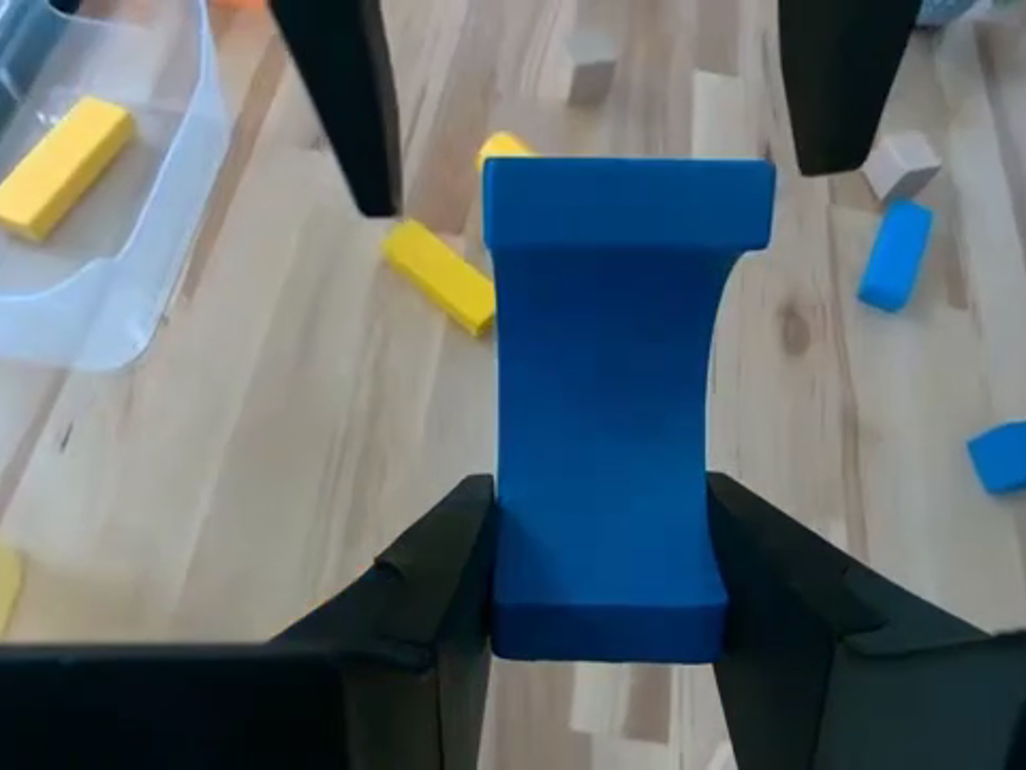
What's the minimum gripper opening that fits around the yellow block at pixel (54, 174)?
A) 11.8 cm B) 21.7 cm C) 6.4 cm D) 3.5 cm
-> D)
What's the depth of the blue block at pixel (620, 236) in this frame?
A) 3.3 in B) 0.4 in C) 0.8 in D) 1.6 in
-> A)
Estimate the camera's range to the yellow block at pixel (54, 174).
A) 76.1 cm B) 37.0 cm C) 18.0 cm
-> B)
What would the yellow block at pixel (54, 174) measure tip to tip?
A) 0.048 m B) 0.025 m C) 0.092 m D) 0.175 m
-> C)
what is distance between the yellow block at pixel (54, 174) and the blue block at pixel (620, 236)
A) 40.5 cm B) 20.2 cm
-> A)
